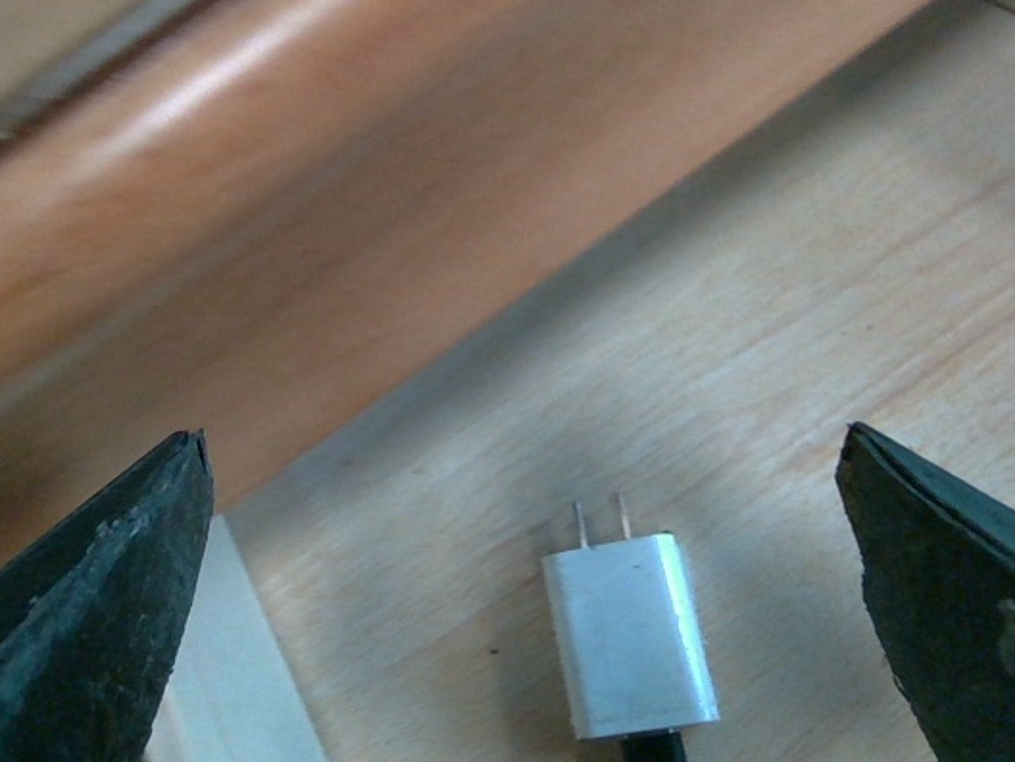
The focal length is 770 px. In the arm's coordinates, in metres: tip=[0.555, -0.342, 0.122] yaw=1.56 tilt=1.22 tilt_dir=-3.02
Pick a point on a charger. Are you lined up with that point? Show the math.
Charger: at (629, 637)
Spot straight below the gripper: (632, 693)
Error right in the picture ≈ 0.001 m
Error up in the picture ≈ 0.014 m
Picture right, in the arm's axes = (cos(yaw), sin(yaw)) = (cos(1.56), sin(1.56)) = (0.011, 1.000)
Picture up, in the arm's axes = (-sin(yaw), cos(yaw)) = (-1.000, 0.011)
Move = error right × picture right + error up × picture up = 0.001 × (0.011, 1.000) + 0.014 × (-1.000, 0.011) = (-0.014, 0.001) m
Target = tip + move = (0.555, -0.342) + (-0.014, 0.001) = (0.541, -0.341) m
Distance to move = √((-0.014)² + 0.001²) = 0.014 m
Lined up (within 0.02 m)? 0.014 < 0.02, so yes
